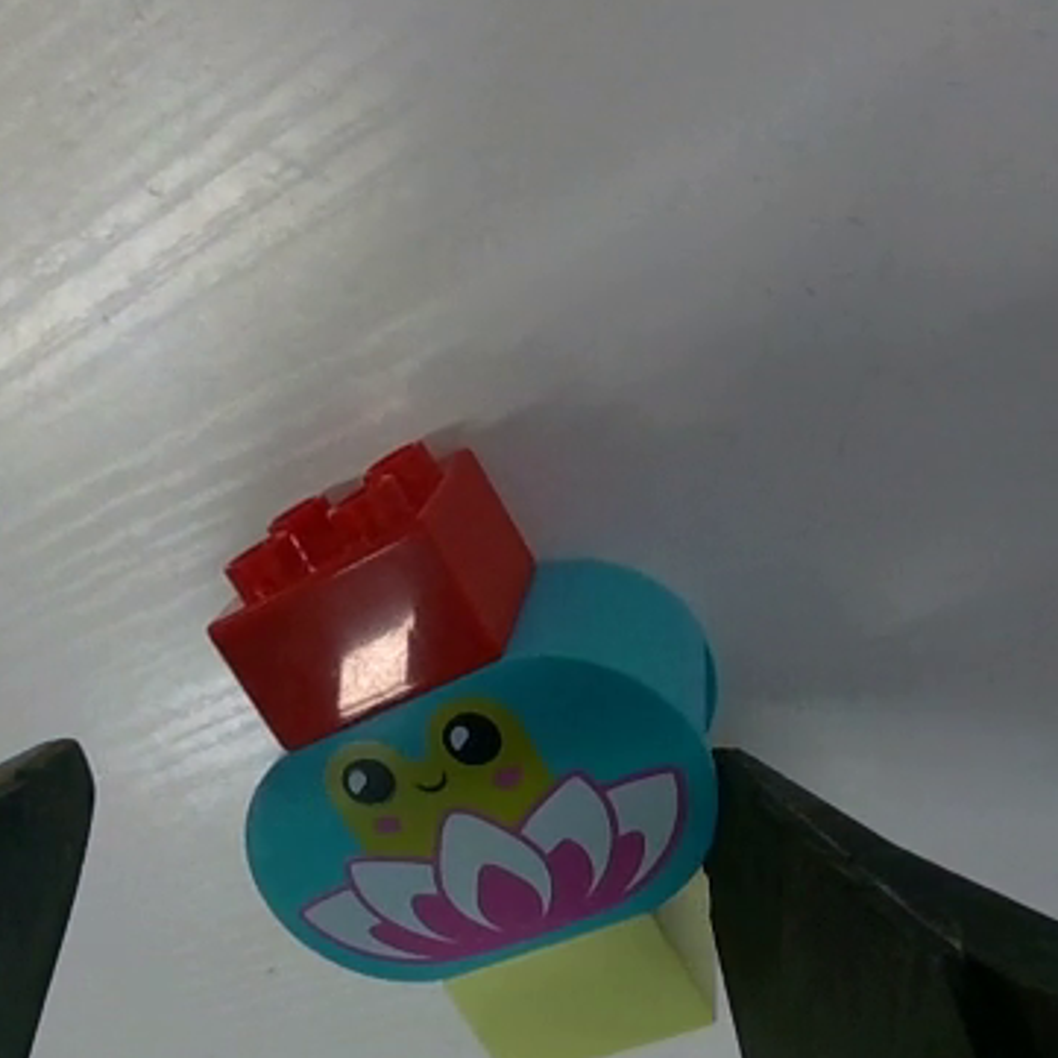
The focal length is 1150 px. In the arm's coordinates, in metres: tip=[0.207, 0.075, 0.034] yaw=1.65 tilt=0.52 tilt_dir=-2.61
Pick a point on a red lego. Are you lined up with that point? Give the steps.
Red lego: at (379, 593)
Spot straight below the gripper: (390, 775)
Error right in the image ~ 0.001 m
Error up in the image ~ 0.029 m
Image right, in the arm's axes = (cos(yaw), sin(yaw)) = (cos(1.65), sin(1.65)) = (-0.079, 0.997)
Image up, in the arm's axes = (-sin(yaw), cos(yaw)) = (-0.997, -0.079)
Move = error right * image right + error up * image up = 0.001 * (-0.079, 0.997) + 0.029 * (-0.997, -0.079) = (-0.029, -0.001) m
Target = tip + move = (0.207, 0.075) + (-0.029, -0.001) = (0.178, 0.074) m
Distance to move = sqrt((-0.029)**2 + (-0.001)**2) = 0.029 m
Lined up (within 0.02 m)? 0.029 >= 0.02, so no
